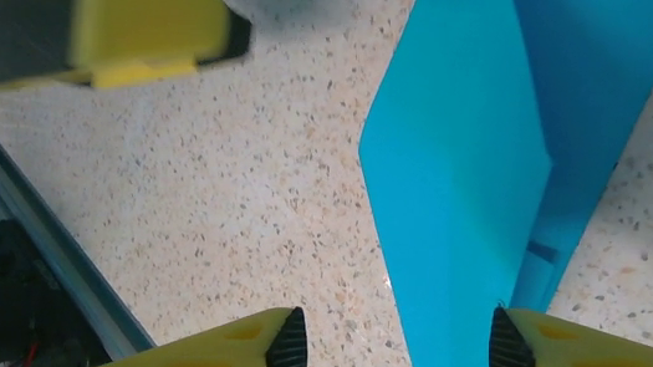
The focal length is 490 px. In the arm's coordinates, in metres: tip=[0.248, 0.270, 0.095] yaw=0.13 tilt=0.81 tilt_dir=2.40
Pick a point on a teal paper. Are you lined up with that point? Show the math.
Teal paper: at (481, 230)
Going straight down, the gripper lands at: (537, 281)
Offset right in the picture ≈ -0.018 m
Offset up in the picture ≈ 0.016 m
Picture right, in the arm's axes = (cos(yaw), sin(yaw)) = (cos(0.13), sin(0.13)) = (0.992, 0.130)
Picture up, in the arm's axes = (-sin(yaw), cos(yaw)) = (-0.130, 0.992)
Move = offset right * picture right + offset up * picture up = -0.018 * (0.992, 0.130) + 0.016 * (-0.130, 0.992) = (-0.020, 0.014) m
Target = tip + move = (0.248, 0.270) + (-0.020, 0.014) = (0.228, 0.284) m
Length of the move = sqrt((-0.020)^2 + 0.014^2) = 0.024 m
Lined up (within 0.02 m)? 0.024 >= 0.02, so no
